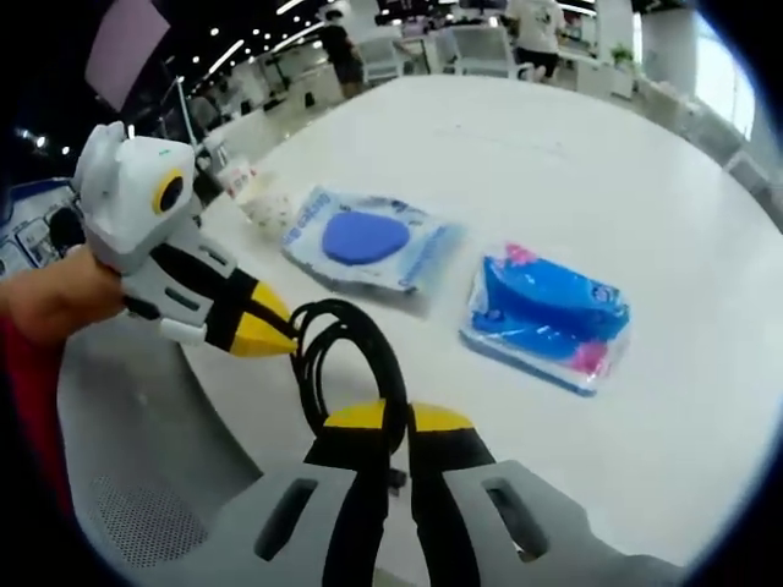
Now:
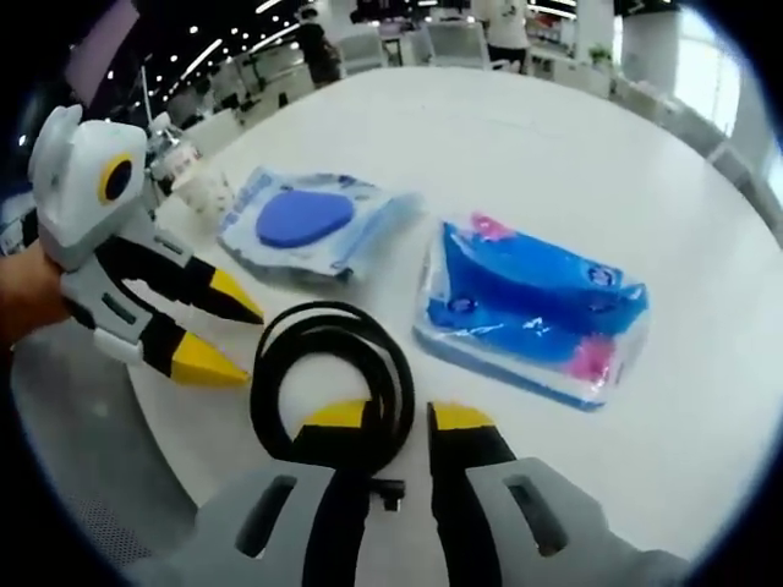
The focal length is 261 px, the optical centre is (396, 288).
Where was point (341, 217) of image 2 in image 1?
[400, 240]
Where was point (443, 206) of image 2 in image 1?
[481, 232]
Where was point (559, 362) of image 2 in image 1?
[563, 359]
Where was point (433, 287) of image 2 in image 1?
[476, 302]
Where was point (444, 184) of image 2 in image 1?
[481, 211]
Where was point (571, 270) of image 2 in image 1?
[578, 290]
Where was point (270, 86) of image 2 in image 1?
[295, 85]
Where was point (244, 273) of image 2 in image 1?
[315, 285]
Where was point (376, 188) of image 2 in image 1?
[425, 214]
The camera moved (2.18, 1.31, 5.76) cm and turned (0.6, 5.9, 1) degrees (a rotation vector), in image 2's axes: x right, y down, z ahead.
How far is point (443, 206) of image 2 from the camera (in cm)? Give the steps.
In image 1: (481, 232)
Lens distortion: small
Corrected for the turn = (481, 232) rotated by (-0.6, -5.9, -1) degrees = (451, 235)
Disparity in y = 235 - 206 = 29 px
Pixels from centre = 235 - 288 = -53 px
Depth = (focal length * move down - pixels from centre * move ahead) / disparity = (261 * 1.31 - (-53) * 5.76) / 29 = (341.91 - (-305.28)) / 29 = 647.19 / 29 = 22.3 cm
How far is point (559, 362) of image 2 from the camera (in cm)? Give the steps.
In image 1: (563, 359)
Lens distortion: too large to triangulate
Depth ≈ 12.1 cm
